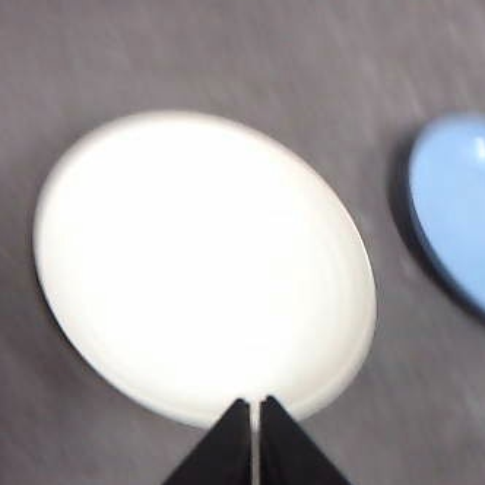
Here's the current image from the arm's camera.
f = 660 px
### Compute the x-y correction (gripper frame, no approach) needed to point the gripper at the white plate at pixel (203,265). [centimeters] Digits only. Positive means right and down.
[-3.3, 7.3]

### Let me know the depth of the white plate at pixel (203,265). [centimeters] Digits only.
40.0

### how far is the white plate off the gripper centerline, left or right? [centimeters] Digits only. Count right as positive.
-3.3

